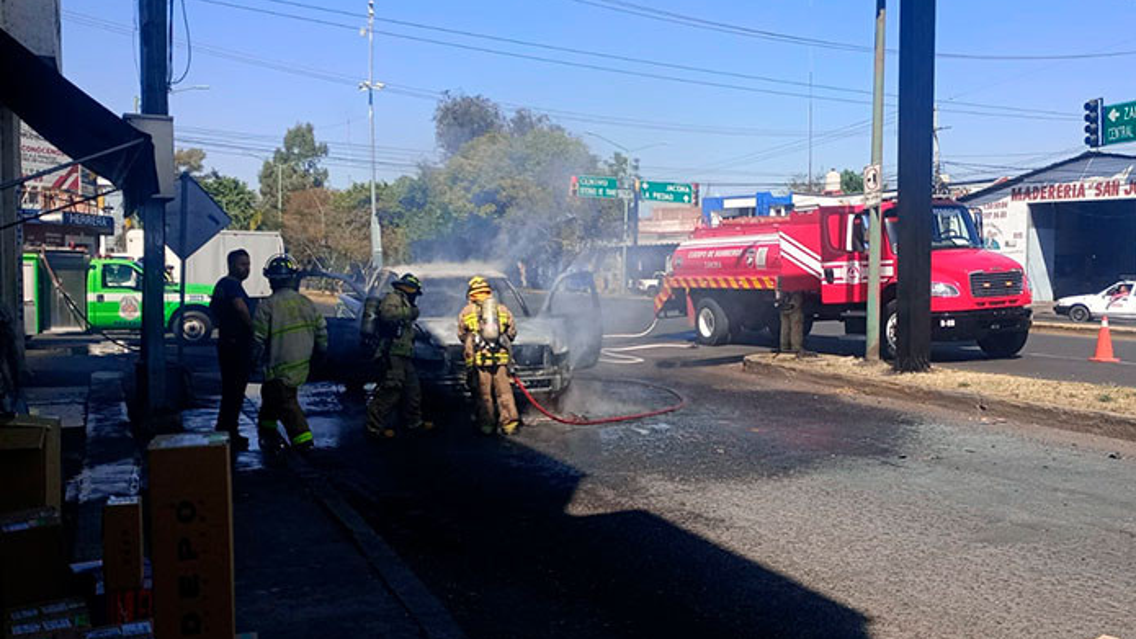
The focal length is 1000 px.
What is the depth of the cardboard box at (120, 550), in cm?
342.8
